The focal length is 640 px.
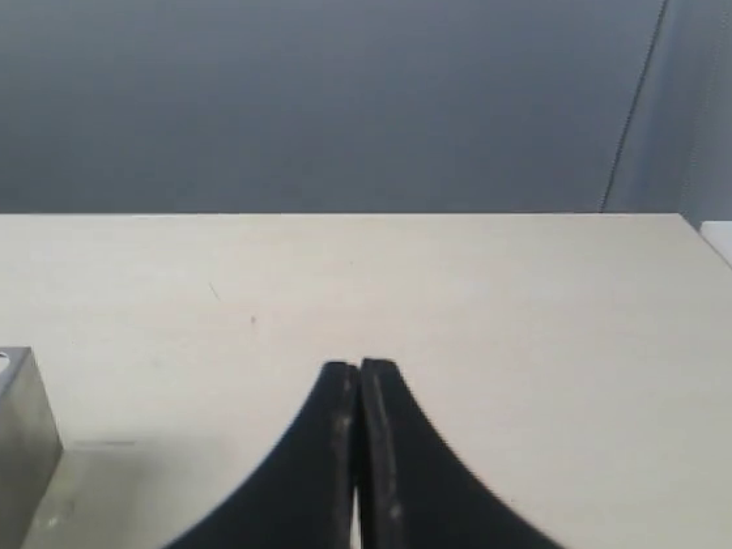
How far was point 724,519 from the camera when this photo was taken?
38.9cm

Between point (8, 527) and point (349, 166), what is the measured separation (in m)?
0.601

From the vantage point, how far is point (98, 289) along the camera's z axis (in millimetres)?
572

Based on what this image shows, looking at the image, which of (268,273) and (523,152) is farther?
(523,152)

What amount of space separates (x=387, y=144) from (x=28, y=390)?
0.564 metres

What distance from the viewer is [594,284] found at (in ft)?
1.905

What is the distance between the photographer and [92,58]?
0.777m

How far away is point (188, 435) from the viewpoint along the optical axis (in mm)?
439

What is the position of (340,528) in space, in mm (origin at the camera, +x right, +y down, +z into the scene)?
(-3, 26, 69)

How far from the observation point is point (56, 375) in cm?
48.7

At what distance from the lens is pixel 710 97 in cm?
81.1

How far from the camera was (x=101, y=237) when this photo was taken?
644mm

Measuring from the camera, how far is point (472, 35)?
768 mm

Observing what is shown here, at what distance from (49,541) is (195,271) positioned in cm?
26.9

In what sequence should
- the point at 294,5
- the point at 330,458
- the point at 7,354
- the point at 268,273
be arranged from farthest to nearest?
the point at 294,5
the point at 268,273
the point at 7,354
the point at 330,458

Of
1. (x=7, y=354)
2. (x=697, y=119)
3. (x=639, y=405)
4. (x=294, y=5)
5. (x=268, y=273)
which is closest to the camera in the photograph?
(x=7, y=354)

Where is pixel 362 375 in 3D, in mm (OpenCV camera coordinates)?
(-1, 17, 109)

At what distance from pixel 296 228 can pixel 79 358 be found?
24.4 cm

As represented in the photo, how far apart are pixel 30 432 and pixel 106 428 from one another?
0.066 metres

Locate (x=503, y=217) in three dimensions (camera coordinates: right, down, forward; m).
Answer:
(0.146, -0.060, 0.678)

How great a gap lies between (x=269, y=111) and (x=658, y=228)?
18.77 inches

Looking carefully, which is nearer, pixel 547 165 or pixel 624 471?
pixel 624 471
